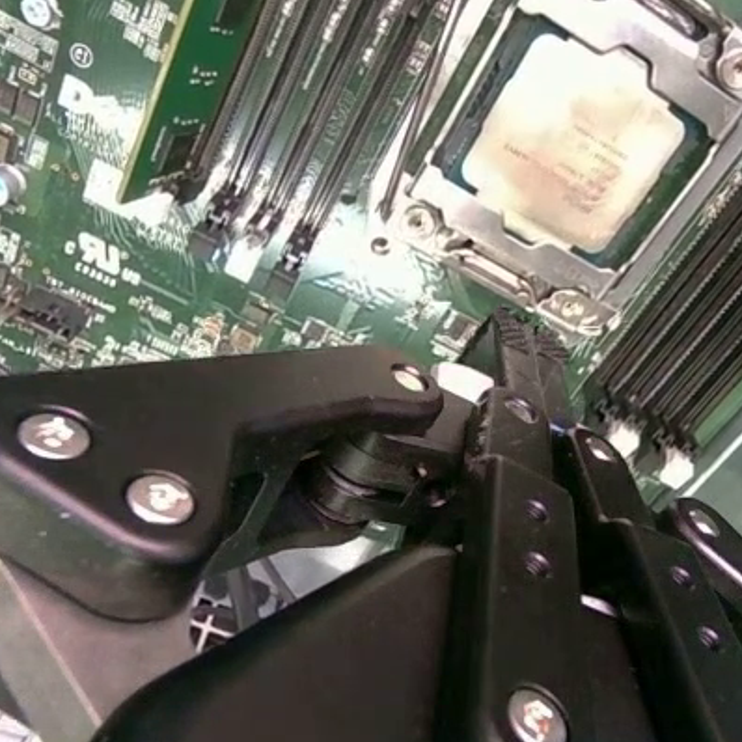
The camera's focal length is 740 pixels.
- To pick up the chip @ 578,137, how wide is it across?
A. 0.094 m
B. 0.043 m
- B.
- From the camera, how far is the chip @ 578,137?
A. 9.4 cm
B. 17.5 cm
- B.
